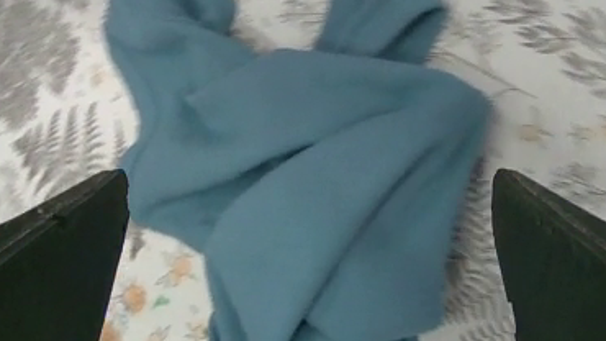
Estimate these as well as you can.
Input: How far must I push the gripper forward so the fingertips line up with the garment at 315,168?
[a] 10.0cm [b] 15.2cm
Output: [a]
